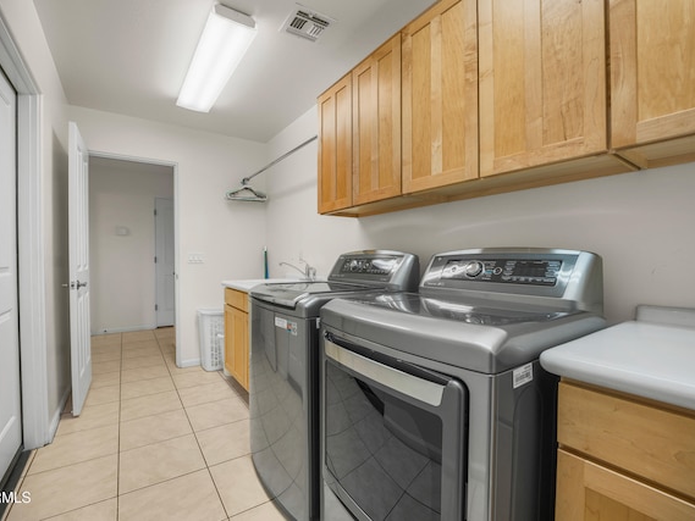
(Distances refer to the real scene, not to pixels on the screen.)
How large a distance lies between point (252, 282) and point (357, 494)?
1.92 meters

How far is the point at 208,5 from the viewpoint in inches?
67.6

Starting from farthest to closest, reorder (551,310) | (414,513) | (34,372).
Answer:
(34,372), (551,310), (414,513)

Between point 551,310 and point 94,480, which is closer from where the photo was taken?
point 551,310

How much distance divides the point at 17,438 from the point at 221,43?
8.51 feet

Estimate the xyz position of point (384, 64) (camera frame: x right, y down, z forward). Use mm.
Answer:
(179, -987, 1622)

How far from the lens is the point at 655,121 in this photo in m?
0.84

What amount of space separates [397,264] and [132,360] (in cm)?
329

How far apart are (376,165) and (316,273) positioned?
1407 millimetres

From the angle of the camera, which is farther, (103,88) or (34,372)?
(103,88)

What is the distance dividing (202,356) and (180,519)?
80.6 inches

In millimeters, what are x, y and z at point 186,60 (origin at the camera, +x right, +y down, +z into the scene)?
(-1137, -1406, 2207)

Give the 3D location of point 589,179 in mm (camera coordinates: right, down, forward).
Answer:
(883, -296, 1217)

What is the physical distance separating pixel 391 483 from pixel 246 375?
5.62 ft

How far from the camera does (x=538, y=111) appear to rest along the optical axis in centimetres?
106

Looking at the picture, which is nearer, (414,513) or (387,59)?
(414,513)

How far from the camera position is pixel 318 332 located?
50.9 inches

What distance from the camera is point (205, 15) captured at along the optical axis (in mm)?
1793

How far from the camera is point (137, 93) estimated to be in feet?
8.59

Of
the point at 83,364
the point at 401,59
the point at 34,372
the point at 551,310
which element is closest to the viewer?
the point at 551,310

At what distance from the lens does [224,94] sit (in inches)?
105

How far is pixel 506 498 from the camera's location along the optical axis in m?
0.71

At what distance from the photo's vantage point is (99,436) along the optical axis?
1969 mm
